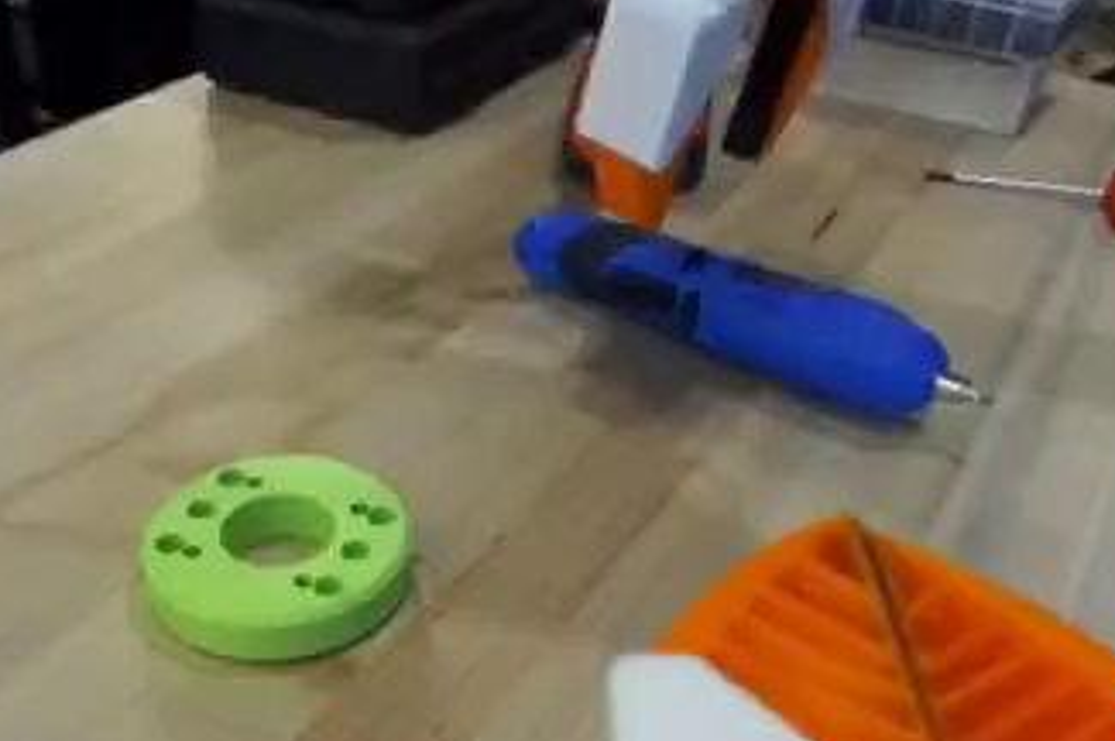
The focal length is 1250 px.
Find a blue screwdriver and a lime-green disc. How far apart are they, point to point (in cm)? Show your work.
Blue screwdriver: at (811, 334), depth ~ 51.0 cm
Lime-green disc: at (276, 540), depth ~ 43.7 cm
Difference across the image ~ 21.8 cm
Depth difference = 51.0 - 43.7 = 7.3 cm
Distance = sqrt(difference across the image**2 + depth difference**2) = sqrt(21.8**2 + 7.3**2) = 23.0 cm
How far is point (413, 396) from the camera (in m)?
0.52
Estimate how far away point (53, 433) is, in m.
0.49
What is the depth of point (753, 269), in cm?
53.7
